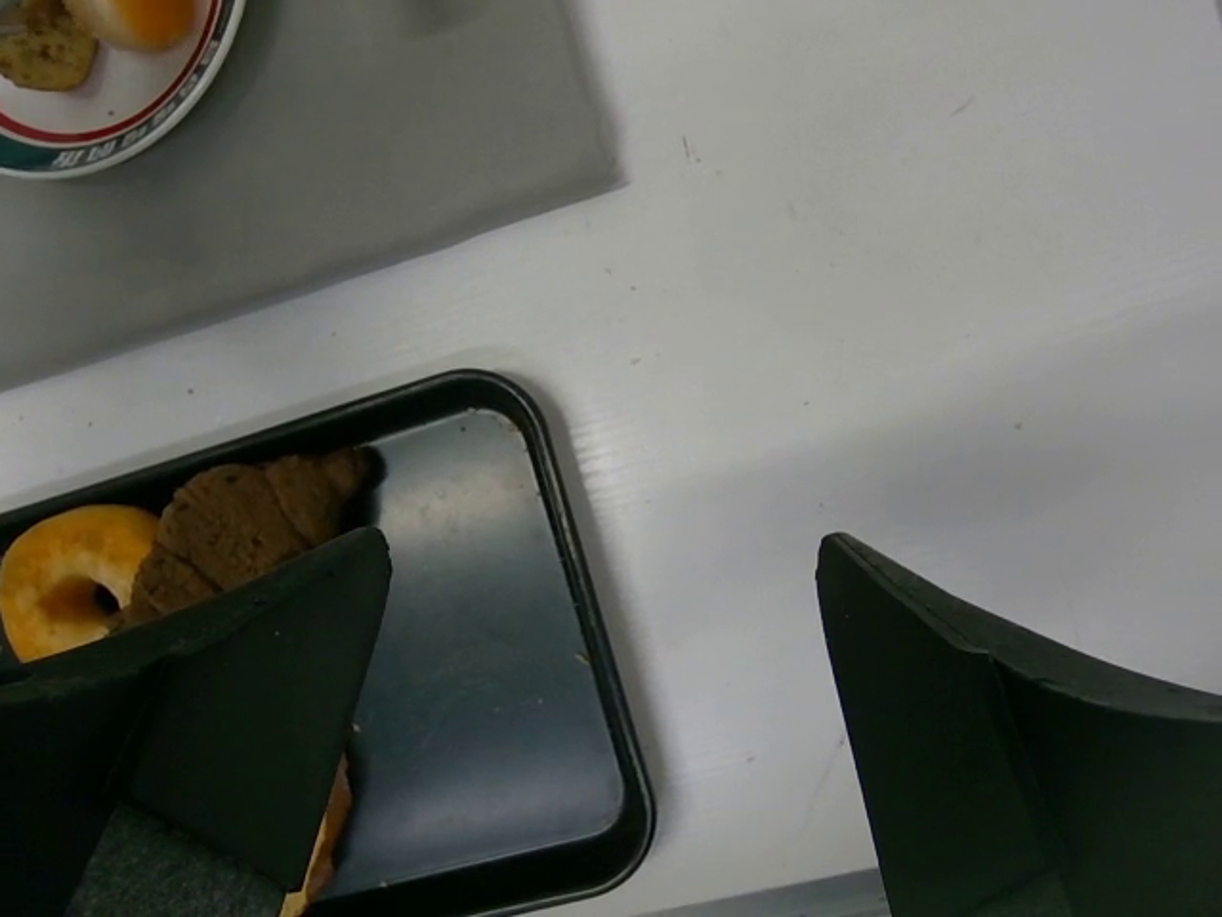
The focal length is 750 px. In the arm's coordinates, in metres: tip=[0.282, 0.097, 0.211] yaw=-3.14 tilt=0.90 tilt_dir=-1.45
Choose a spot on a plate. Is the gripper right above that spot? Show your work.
Plate: pixel (58, 134)
Where the gripper would land: (682, 503)
Offset right in the picture ≈ -0.301 m
Offset up in the picture ≈ 0.177 m
Picture right, in the arm's axes = (cos(yaw), sin(yaw)) = (cos(-3.14), sin(-3.14)) = (-1.000, -0.002)
Picture up, in the arm's axes = (-sin(yaw), cos(yaw)) = (0.002, -1.000)
Move = offset right · picture right + offset up · picture up = -0.301 · (-1.000, -0.002) + 0.177 · (0.002, -1.000) = (0.301, -0.176) m
Goal = tip + move = (0.282, 0.097) + (0.301, -0.176) = (0.583, -0.079) m
Distance to move = √(0.301² + (-0.176)²) = 0.349 m
Lined up (within 0.02 m)? 0.349 ≥ 0.02, so no
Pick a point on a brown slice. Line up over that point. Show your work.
Brown slice: pixel (48, 58)
Where the gripper would land: (682, 503)
Offset right in the picture ≈ -0.296 m
Offset up in the picture ≈ 0.209 m
Picture right, in the arm's axes = (cos(yaw), sin(yaw)) = (cos(-3.14), sin(-3.14)) = (-1.000, -0.002)
Picture up, in the arm's axes = (-sin(yaw), cos(yaw)) = (0.002, -1.000)
Move = offset right · picture right + offset up · picture up = -0.296 · (-1.000, -0.002) + 0.209 · (0.002, -1.000) = (0.296, -0.208) m
Goal = tip + move = (0.282, 0.097) + (0.296, -0.208) = (0.578, -0.111) m
Distance to move = √(0.296² + (-0.208)²) = 0.362 m
Lined up already (within 0.02 m)? 0.362 ≥ 0.02, so no
